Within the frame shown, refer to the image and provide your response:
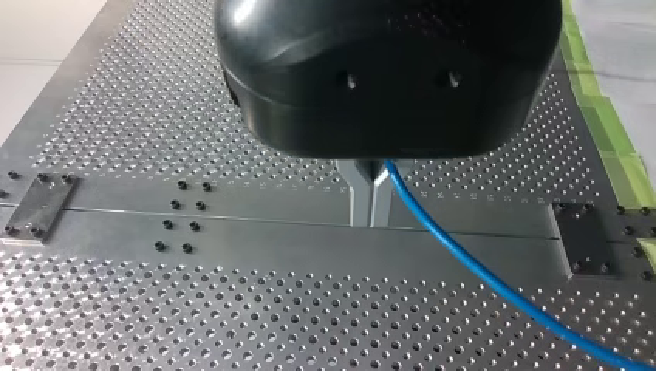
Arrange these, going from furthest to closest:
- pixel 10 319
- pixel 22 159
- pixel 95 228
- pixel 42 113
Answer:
pixel 42 113 > pixel 22 159 > pixel 95 228 > pixel 10 319

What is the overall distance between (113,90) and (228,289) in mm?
392

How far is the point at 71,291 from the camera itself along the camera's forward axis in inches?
19.11

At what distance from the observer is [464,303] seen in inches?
18.99

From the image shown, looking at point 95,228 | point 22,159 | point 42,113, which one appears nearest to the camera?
point 95,228

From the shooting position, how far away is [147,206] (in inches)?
21.92

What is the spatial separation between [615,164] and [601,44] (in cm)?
30.1

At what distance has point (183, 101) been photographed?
2.237 ft

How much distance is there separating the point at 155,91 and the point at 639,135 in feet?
2.258

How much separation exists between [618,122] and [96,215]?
2.283ft

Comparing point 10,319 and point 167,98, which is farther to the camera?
point 167,98

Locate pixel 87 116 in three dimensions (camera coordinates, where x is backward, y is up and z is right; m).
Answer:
(-0.657, 0.116, -0.342)

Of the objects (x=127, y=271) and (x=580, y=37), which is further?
(x=580, y=37)

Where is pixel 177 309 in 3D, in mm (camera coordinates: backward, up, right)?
(-475, -111, -157)

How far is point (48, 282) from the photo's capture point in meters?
0.492

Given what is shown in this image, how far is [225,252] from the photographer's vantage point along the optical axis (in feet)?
1.697

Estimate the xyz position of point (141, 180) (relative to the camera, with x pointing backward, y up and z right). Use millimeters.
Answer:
(-583, 25, -237)

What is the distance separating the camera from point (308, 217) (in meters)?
0.550

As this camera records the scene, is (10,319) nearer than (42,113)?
Yes

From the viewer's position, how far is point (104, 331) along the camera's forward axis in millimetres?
458

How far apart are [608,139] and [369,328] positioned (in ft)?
1.429

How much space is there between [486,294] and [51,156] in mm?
556

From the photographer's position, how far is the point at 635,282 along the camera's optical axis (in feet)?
1.645
